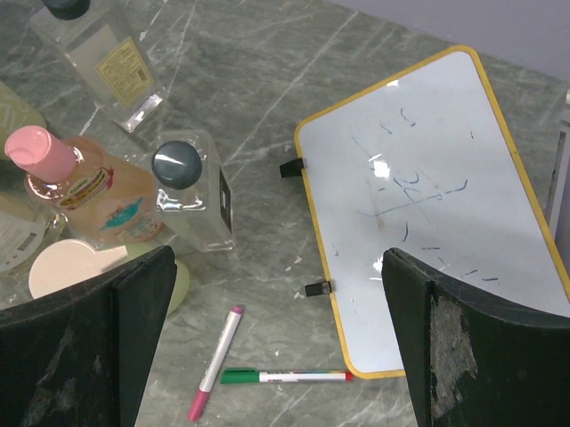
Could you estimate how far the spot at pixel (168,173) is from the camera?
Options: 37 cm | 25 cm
25 cm
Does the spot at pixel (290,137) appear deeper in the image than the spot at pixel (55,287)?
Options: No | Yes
Yes
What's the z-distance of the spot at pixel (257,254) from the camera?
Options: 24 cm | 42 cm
42 cm
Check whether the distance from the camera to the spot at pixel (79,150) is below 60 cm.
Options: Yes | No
Yes
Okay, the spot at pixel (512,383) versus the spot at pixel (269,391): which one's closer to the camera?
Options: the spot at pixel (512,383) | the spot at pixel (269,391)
the spot at pixel (512,383)
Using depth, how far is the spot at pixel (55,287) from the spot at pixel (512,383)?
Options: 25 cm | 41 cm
25 cm
